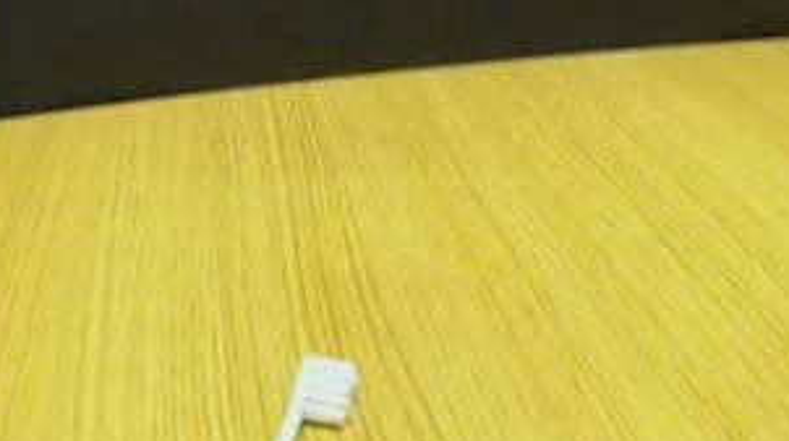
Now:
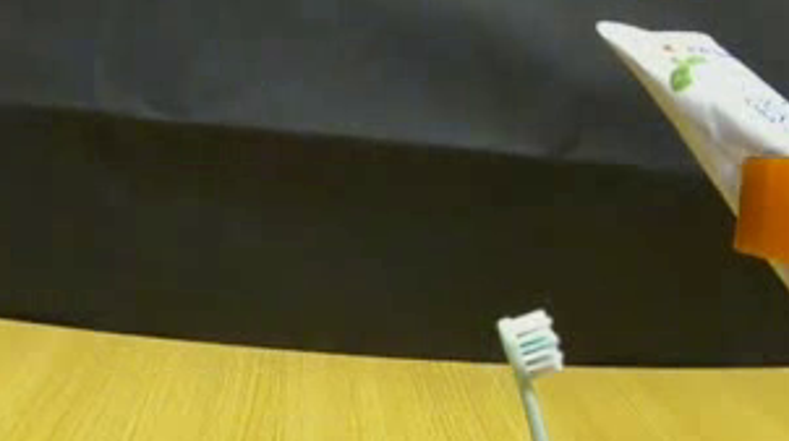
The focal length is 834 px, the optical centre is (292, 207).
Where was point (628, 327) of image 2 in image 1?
[758, 10]
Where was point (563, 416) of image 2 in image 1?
[739, 141]
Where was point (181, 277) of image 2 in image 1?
[123, 21]
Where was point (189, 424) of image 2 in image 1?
[202, 252]
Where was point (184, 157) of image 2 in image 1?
out of view
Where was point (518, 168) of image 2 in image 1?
out of view
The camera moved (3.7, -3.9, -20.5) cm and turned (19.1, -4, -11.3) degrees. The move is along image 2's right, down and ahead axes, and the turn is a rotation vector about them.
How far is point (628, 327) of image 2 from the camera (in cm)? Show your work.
In image 1: (758, 10)
Lens distortion: too large to triangulate
Estimated depth ~ 59.8 cm
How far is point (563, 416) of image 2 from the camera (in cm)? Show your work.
In image 1: (739, 141)
Lens distortion: too large to triangulate
Estimated depth ~ 51.0 cm
